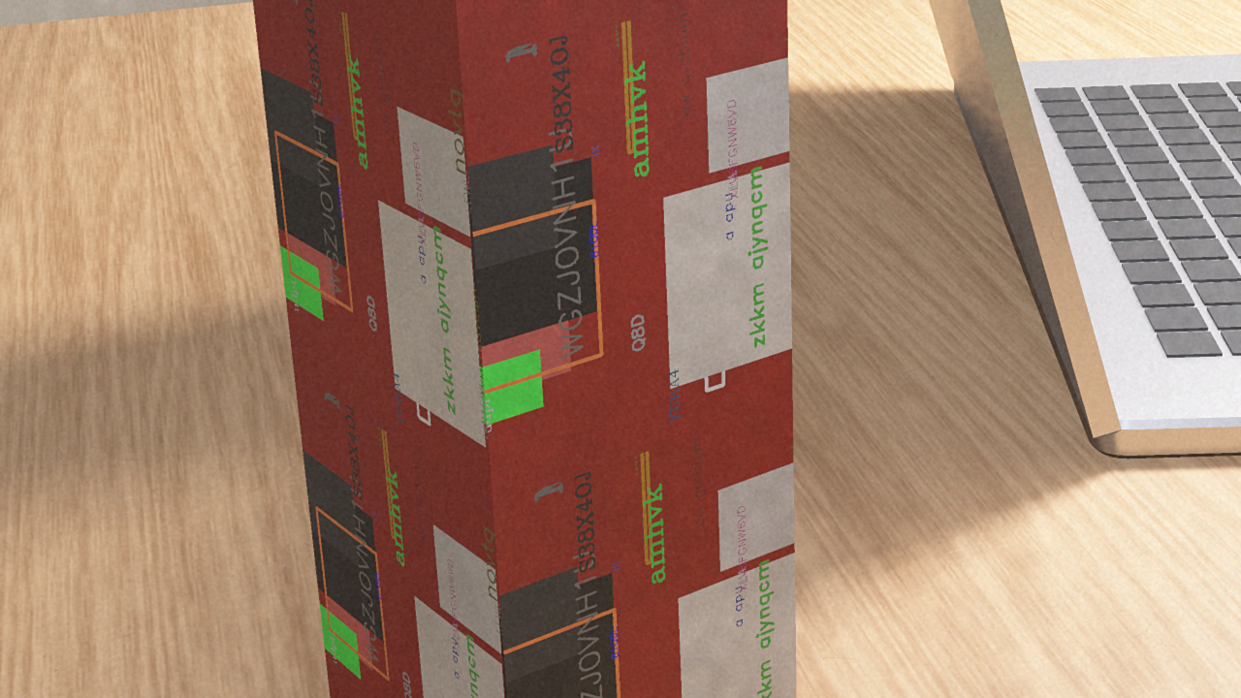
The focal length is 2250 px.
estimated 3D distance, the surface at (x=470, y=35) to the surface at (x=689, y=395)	8.5 cm
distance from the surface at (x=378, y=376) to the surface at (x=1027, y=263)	35.4 cm
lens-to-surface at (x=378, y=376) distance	41.4 cm
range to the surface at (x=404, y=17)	36.9 cm
